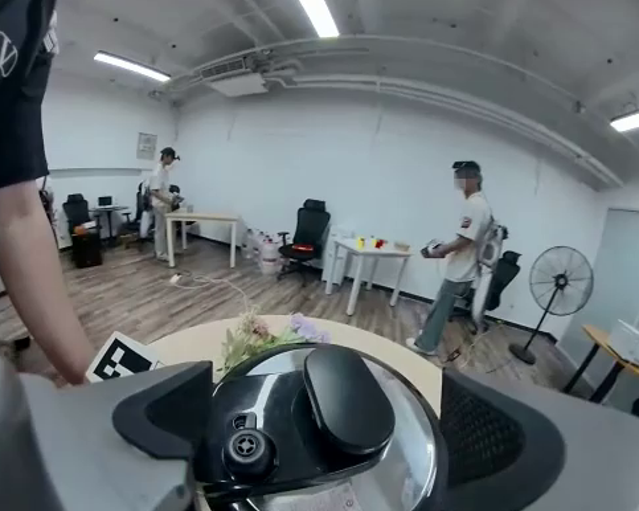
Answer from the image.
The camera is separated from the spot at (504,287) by 6.6 feet.
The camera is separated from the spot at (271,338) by 1.7 feet.
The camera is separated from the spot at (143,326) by 4.5 feet.
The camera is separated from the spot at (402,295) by 9.6 feet.
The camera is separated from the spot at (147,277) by 7.2 feet.
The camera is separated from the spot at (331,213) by 10.1 feet.
